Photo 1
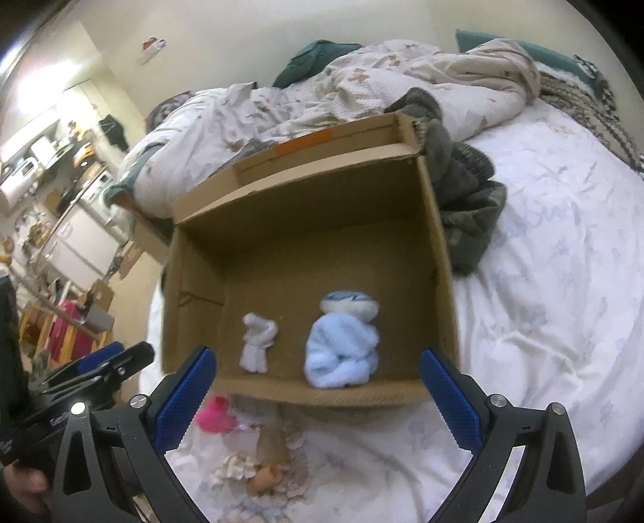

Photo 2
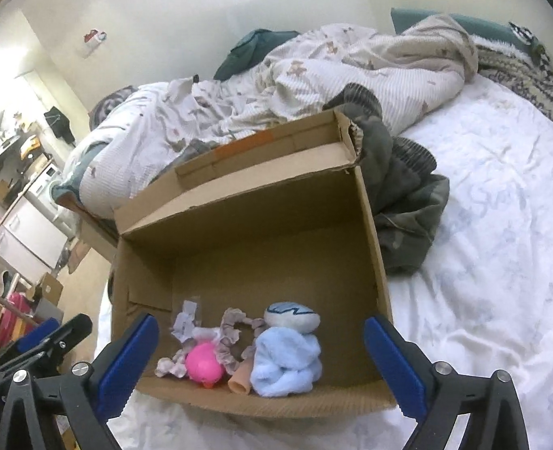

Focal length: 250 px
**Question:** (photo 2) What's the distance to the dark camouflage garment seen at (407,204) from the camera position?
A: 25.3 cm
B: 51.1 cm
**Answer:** A

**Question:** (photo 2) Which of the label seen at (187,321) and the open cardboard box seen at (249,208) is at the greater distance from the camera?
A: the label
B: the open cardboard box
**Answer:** A

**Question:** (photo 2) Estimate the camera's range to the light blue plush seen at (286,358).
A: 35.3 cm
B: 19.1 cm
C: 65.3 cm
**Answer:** B

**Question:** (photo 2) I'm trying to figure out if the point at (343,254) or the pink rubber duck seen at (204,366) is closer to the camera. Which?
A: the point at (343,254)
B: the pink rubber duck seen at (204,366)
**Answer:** B

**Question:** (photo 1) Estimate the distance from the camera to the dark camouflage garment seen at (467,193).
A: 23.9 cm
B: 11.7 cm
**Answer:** A

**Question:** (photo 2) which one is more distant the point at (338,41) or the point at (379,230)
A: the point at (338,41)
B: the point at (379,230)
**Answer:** A

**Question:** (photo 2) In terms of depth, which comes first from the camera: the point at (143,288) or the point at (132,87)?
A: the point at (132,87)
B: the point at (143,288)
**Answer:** B

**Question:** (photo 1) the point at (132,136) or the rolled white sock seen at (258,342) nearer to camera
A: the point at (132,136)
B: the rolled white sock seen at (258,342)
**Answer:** B

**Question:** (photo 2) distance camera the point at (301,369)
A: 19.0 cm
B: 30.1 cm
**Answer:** A

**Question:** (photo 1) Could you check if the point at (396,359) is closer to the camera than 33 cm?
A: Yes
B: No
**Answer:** A

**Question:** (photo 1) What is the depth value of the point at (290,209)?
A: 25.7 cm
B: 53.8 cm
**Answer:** A

